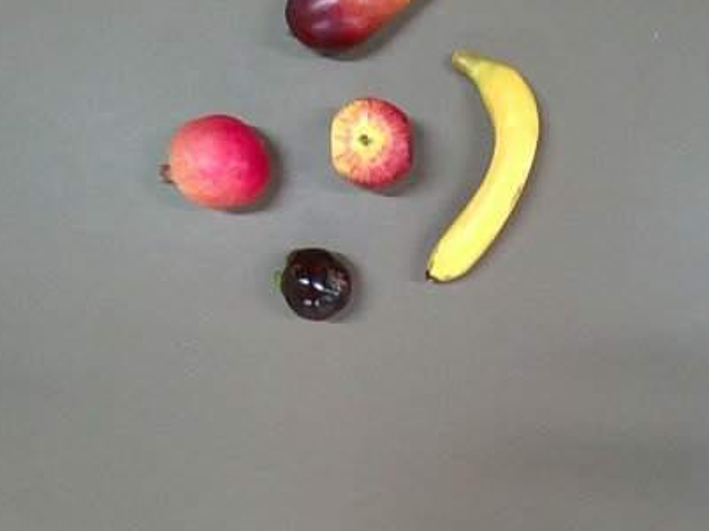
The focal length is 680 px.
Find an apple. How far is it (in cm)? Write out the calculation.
Location: (372, 130)
Edge pixels: (372, 97), (372, 187)
Span in the image = 187 - 97 = 90 px
Real span ≈ 6.8 cm
Distance = focal length * real span / span in the image = 680 * 6.8 / 90 = 51.4 cm
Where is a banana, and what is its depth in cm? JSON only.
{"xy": [507, 97], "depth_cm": 54.5}
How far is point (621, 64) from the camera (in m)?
0.57
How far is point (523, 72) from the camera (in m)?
0.58
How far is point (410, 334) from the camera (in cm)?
61.7
